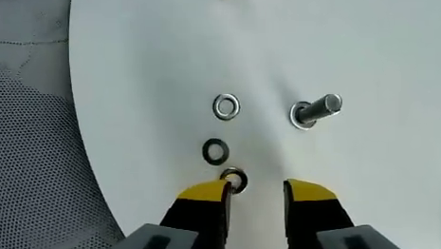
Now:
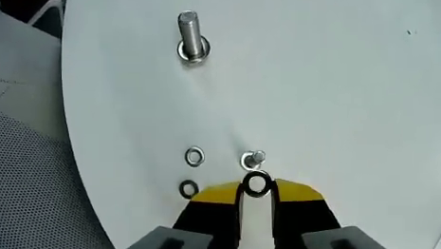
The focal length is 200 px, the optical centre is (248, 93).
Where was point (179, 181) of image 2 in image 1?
[203, 139]
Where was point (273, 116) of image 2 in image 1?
[330, 59]
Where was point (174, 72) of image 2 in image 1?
[204, 2]
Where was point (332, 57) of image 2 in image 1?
[391, 3]
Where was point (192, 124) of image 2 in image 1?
[225, 64]
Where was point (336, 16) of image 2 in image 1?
out of view
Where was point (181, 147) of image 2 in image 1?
[209, 96]
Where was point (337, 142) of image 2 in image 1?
[400, 101]
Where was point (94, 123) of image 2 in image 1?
[100, 68]
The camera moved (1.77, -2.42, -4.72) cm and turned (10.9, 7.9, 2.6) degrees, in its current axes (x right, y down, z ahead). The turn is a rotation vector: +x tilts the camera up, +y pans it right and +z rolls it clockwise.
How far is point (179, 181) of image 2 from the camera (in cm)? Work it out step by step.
In image 1: (203, 139)
Lens distortion: too large to triangulate
Depth by eye ≈ 17.1 cm
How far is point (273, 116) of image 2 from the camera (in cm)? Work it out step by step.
In image 1: (330, 59)
Lens distortion: too large to triangulate
Depth by eye ≈ 20.7 cm
